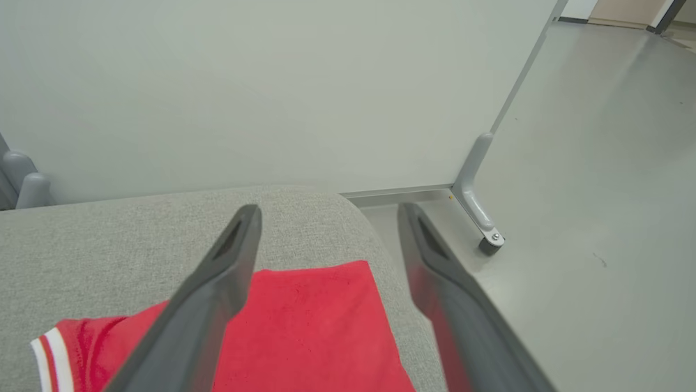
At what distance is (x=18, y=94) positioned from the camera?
466mm

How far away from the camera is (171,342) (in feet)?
0.20

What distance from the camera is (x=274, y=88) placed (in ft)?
1.95

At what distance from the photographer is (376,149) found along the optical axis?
0.77m

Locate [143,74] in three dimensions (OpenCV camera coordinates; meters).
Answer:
(-0.320, -0.191, 0.507)

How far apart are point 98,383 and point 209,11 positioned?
1.587 feet

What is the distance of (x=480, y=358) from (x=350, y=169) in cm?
72.9

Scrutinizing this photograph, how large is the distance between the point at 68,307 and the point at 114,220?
10.5 centimetres

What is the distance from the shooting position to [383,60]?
2.043ft

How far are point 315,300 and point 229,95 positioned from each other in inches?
17.49

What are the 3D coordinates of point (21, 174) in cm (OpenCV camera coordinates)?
(-57.3, -3.7, 54.5)

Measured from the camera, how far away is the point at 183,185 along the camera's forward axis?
2.211 feet

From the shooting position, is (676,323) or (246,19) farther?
(676,323)

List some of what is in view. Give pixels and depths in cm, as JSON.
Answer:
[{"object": "red garment", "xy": [303, 354], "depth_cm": 23.3}]

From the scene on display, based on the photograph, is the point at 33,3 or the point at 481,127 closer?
the point at 33,3

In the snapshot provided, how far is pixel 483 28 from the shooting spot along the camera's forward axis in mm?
643

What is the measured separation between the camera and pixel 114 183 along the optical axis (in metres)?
0.62

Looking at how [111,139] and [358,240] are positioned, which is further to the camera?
[111,139]
